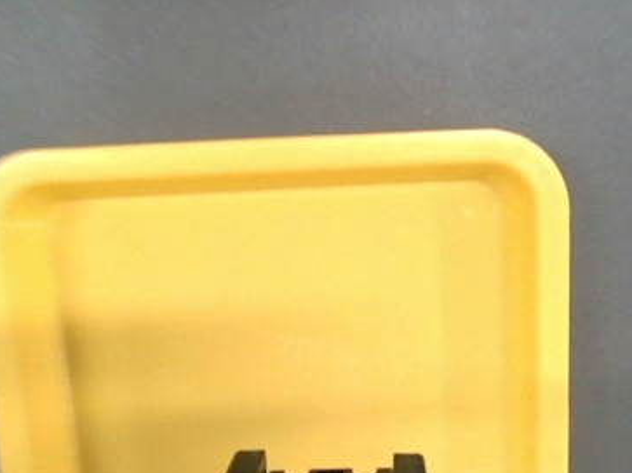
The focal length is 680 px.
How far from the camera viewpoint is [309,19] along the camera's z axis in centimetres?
31.4

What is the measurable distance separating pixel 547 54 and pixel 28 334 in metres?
0.273

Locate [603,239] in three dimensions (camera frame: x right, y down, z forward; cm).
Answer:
(14.1, 0.1, 32.2)

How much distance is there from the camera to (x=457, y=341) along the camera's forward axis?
32.8cm

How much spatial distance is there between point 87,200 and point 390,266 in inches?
5.78

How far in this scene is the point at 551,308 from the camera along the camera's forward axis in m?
0.298

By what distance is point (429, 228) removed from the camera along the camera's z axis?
322mm

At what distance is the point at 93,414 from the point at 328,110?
0.621 feet

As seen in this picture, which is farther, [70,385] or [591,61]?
[70,385]

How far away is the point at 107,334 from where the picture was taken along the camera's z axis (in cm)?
33.3

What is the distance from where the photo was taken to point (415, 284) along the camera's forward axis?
325mm

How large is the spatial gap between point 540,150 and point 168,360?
0.202 metres

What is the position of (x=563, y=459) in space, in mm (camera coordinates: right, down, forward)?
(117, 106, 307)

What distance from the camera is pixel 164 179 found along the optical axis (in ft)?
1.001

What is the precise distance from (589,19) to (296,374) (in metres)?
0.219

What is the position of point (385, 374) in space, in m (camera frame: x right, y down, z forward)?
(0.035, 0.069, 0.331)

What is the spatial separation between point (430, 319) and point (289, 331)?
6.9 cm

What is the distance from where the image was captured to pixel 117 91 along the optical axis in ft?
1.055

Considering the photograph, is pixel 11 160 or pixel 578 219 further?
pixel 578 219

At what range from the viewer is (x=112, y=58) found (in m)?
0.320
